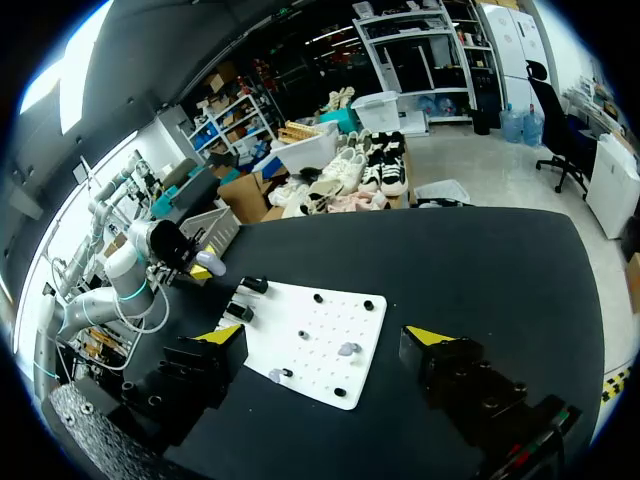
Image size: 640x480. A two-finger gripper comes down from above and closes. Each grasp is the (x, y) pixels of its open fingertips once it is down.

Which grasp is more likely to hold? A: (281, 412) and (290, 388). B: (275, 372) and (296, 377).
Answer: B

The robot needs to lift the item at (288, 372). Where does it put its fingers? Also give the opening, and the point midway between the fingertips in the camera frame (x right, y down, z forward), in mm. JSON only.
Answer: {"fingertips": [[281, 389], [289, 364]], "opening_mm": 37, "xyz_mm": [-52, 168, 242]}

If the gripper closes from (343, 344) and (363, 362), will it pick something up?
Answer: Yes

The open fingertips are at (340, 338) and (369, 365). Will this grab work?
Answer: Yes

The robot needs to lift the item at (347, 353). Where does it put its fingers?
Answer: [[340, 344], [363, 364]]

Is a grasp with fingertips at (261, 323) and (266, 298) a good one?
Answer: No

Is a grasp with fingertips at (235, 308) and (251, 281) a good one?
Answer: No

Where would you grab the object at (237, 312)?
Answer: [[230, 316], [259, 316]]

